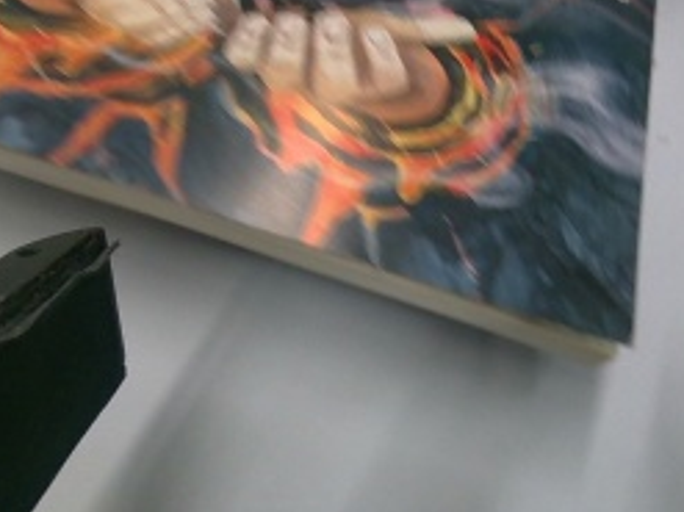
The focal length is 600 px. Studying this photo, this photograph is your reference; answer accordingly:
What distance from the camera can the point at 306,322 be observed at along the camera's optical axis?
0.128m

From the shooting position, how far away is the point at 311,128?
0.388 feet

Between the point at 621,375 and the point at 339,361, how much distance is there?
6.2 cm

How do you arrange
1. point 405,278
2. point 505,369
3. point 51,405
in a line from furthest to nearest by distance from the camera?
point 505,369 → point 405,278 → point 51,405

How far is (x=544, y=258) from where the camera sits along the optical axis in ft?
0.364

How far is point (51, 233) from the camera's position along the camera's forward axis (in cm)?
13.2

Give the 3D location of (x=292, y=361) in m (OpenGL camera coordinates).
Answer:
(-0.010, -0.022, -0.124)

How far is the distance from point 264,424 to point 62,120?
0.224 ft

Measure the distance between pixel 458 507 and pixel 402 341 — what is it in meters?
0.034

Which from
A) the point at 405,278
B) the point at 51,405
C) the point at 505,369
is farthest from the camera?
the point at 505,369

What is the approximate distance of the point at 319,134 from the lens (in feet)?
0.387

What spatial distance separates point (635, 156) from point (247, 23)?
0.087 m

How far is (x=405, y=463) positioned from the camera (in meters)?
0.116

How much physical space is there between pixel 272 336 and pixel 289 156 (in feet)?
0.123

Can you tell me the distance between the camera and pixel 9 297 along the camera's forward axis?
2.63 inches

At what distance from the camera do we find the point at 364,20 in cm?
13.4

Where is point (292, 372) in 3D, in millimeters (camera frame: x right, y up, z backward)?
(-10, -24, -123)

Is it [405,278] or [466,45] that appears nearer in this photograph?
[405,278]

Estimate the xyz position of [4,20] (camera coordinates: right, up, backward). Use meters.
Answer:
(-0.067, 0.047, -0.123)

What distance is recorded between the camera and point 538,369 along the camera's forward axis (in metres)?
0.127

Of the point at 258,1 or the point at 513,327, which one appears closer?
the point at 513,327

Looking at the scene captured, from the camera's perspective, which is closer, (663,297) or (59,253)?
(59,253)

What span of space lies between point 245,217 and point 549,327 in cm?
5.8
